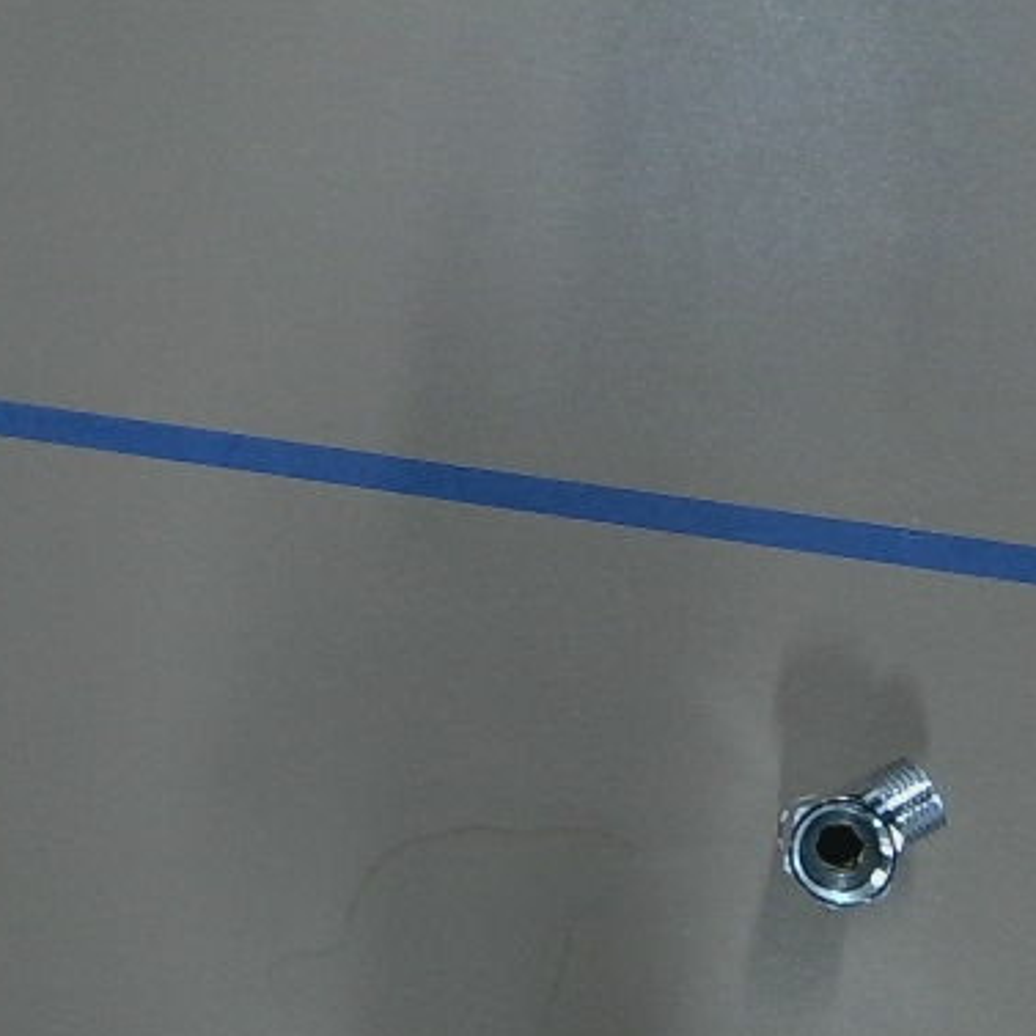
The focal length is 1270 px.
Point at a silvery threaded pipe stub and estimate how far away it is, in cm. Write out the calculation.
Location: (845, 842)
Edges: (846, 792), (886, 892)
Size in pixels = √((886 - 846)² + (892 - 792)²) = 108 px
Actual size ≈ 2.3 cm
Distance from the camera = focal length · actual size / size in pixels = 1270 · 2.3 / 108 = 27.0 cm
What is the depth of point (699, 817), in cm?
34.3
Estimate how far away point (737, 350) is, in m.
0.345
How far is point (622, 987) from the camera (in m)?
0.344
